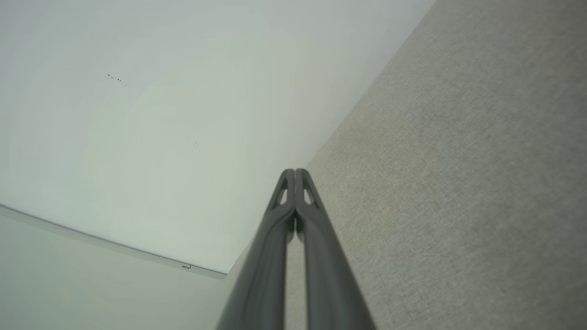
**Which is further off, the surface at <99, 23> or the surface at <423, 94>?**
surface at <99, 23>

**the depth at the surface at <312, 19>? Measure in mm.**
504

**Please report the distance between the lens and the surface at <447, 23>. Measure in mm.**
259

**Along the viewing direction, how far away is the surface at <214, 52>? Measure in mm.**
536

